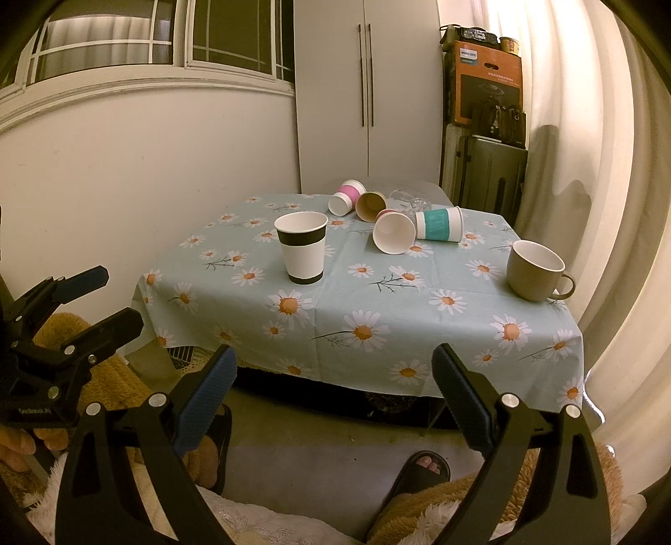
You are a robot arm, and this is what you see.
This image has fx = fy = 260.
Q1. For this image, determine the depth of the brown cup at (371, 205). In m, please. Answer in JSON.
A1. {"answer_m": 0.566}

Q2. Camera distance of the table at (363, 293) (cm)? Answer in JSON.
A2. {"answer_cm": 35.8}

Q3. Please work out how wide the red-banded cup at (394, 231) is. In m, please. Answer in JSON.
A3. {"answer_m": 0.076}

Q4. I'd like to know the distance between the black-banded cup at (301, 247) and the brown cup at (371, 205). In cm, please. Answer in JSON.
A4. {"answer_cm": 28.9}

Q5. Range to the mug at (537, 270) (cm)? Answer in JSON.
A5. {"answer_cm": 28.2}

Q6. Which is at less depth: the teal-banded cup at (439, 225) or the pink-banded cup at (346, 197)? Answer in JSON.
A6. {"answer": "teal-banded cup"}

